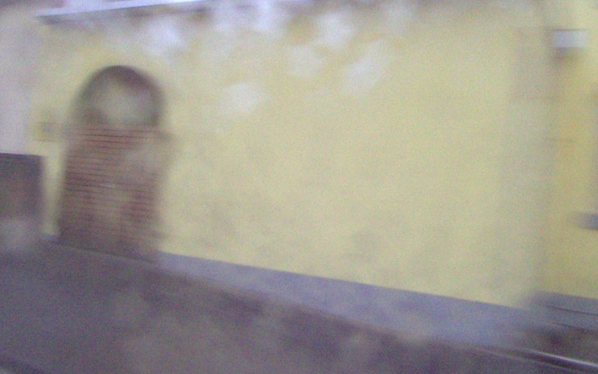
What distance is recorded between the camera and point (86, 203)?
29.1 ft

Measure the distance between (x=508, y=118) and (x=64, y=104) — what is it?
6.61 metres

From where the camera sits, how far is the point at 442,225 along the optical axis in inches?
255

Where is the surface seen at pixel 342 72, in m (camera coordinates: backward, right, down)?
(-7.08, 0.51, -1.28)

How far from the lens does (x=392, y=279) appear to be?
6.69 metres

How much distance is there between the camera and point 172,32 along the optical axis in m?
8.33

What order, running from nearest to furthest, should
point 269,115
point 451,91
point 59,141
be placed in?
1. point 451,91
2. point 269,115
3. point 59,141

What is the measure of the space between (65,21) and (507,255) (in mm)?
7272

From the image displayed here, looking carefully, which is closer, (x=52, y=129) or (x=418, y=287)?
(x=418, y=287)

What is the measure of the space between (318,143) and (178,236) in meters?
2.39

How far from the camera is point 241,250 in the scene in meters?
7.65

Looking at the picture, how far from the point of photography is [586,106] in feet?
24.7

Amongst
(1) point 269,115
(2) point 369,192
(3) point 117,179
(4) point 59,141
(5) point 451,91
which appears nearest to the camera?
(5) point 451,91

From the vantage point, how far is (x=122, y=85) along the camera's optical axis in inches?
432

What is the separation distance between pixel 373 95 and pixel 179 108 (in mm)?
2821

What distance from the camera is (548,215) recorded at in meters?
7.47

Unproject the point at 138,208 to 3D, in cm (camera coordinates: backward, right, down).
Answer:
(-841, -223, 28)

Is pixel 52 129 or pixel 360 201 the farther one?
pixel 52 129

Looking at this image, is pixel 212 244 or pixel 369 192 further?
pixel 212 244

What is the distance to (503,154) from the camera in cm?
619

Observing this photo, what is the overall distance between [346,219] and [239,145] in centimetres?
174

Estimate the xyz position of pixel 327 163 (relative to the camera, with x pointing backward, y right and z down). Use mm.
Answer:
(-7152, 336, -265)

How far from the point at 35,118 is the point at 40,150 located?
0.51 m
